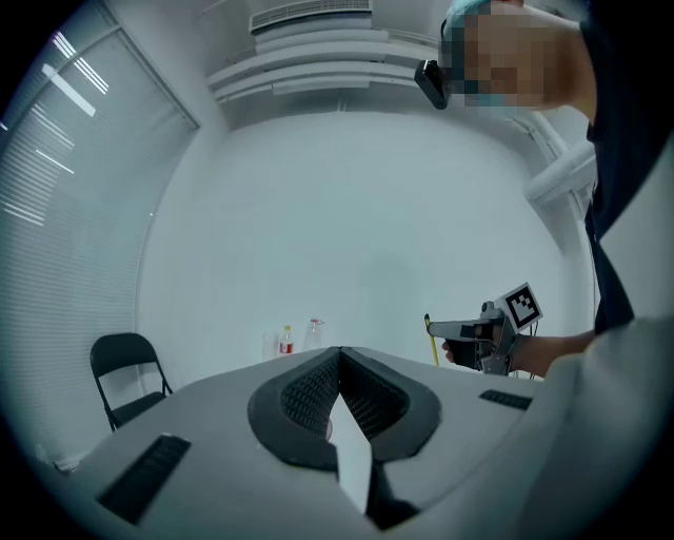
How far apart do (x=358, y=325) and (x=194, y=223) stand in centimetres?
135.2

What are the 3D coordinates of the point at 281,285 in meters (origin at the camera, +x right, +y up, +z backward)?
(-0.290, -0.084, -0.795)

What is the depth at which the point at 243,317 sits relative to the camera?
2.543 ft

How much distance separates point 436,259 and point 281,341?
0.883 meters

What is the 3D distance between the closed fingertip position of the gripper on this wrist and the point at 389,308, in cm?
68.1

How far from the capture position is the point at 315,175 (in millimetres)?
916

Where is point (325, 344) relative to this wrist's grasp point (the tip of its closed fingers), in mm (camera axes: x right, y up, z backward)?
(-65, -313, -619)

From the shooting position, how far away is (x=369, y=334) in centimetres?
71.8

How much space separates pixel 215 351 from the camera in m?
0.748

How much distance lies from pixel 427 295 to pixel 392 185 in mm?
661

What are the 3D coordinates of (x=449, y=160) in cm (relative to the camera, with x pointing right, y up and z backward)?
(80.3, 78.2, -87.6)

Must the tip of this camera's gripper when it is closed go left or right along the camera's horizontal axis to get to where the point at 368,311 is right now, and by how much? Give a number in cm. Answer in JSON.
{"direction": "right", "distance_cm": 13.7}

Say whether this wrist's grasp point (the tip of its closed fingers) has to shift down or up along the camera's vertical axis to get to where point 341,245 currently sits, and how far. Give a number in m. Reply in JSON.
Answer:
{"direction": "up", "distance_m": 0.177}

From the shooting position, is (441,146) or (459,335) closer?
(459,335)

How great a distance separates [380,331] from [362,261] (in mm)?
355

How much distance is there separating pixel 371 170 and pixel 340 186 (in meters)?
0.229

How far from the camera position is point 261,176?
3.141 ft

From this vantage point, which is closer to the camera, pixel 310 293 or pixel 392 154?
pixel 310 293

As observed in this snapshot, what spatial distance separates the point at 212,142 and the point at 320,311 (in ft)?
5.813

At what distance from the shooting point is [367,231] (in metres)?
0.815

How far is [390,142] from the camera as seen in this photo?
93.4cm

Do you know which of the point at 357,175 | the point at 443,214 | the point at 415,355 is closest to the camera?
the point at 415,355

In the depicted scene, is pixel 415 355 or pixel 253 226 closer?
pixel 415 355

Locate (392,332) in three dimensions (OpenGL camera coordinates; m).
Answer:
(0.261, -0.305, -0.710)

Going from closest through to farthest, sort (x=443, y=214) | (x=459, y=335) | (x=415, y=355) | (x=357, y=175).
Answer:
(x=459, y=335) < (x=415, y=355) < (x=443, y=214) < (x=357, y=175)

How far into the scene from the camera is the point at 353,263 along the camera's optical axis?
2.584 ft

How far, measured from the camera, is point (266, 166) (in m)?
0.975
